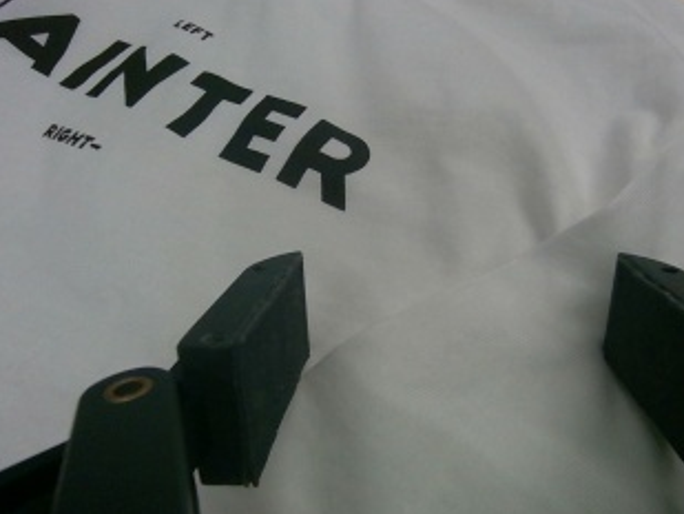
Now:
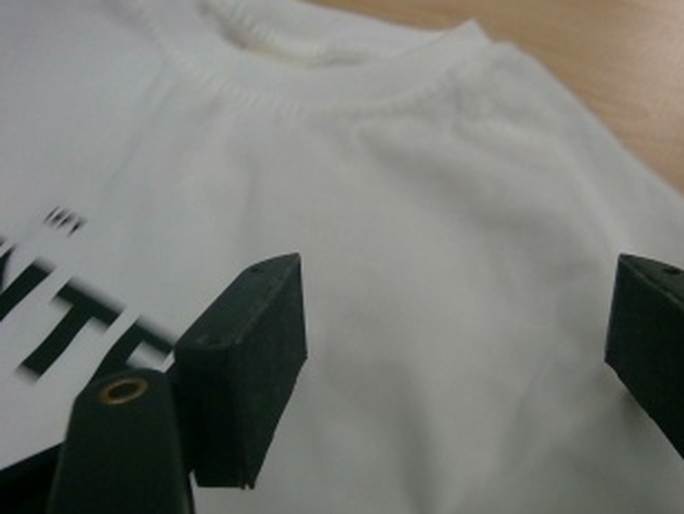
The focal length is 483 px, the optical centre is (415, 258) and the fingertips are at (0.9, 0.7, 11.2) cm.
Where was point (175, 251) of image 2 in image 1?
[295, 54]
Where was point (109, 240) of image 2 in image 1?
[236, 46]
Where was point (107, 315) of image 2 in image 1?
[236, 98]
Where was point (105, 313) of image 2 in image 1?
[235, 96]
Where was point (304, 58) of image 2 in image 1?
out of view
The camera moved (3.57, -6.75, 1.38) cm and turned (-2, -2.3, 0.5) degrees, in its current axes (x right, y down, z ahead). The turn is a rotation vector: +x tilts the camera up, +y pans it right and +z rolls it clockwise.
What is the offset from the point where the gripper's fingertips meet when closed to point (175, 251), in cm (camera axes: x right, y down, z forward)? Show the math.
Match in image 1: (295, 54)
Lens distortion: small
Corrected for the turn = (295, 54) rotated by (2, 2.3, -0.5) degrees = (312, 37)
Disparity in y = 37 - 251 = -214 px
Pixels from centre = 37 - 258 = -221 px
Depth = (focal length × move down - pixels from centre × move ahead) / disparity = (483 × (-6.75) - (-221) × 1.38) / (-214) = (-3260.25 - (-304.98)) / (-214) = -2955.27 / (-214) = 13.8 cm
Right of the camera = (x - centre x) × depth / focal length = (175 - 415) × 13.8 / 483 = -6.9 cm
Down from the camera = (y - centre y) × depth / focal length = (251 - 258) × 13.8 / 483 = -0.2 cm
Offset = (right, down, depth) - fingertips = (-6.9, -0.2, 13.8) - (0.9, 0.7, 11.2) = (-7.8, -0.9, 2.6) cm
If I closed now, would that point be between the fingertips? no
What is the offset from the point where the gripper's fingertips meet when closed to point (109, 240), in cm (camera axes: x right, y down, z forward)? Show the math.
Match in image 1: (236, 46)
Lens distortion: small
Corrected for the turn = (236, 46) rotated by (2, 2.3, -0.5) degrees = (253, 30)
Disparity in y = 30 - 240 = -210 px
Pixels from centre = 30 - 258 = -228 px
Depth = (focal length × move down - pixels from centre × move ahead) / disparity = (483 × (-6.75) - (-228) × 1.38) / (-210) = (-3260.25 - (-314.64)) / (-210) = -2945.61 / (-210) = 14.0 cm
Right of the camera = (x - centre x) × depth / focal length = (109 - 415) × 14.0 / 483 = -8.9 cm
Down from the camera = (y - centre y) × depth / focal length = (240 - 258) × 14.0 / 483 = -0.5 cm
Offset = (right, down, depth) - fingertips = (-8.9, -0.5, 14.0) - (0.9, 0.7, 11.2) = (-9.8, -1.2, 2.8) cm
If I closed now, would that point be between the fingertips? no
